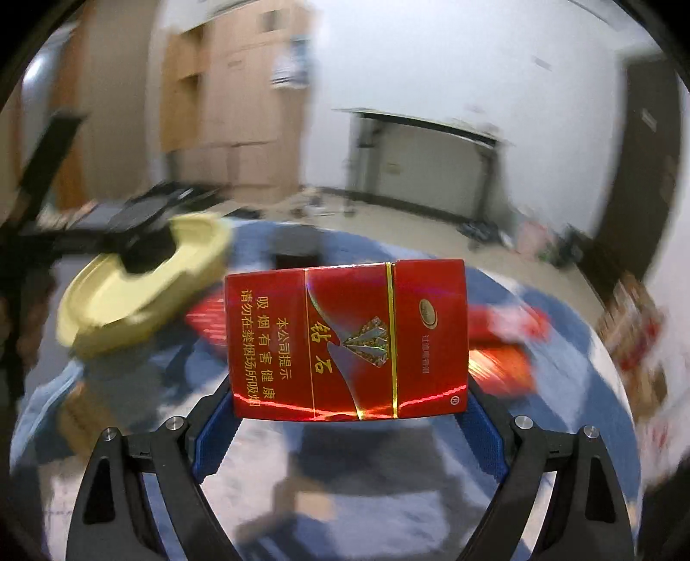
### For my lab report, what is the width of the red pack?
about 2.0 inches

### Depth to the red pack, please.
about 3.4 inches

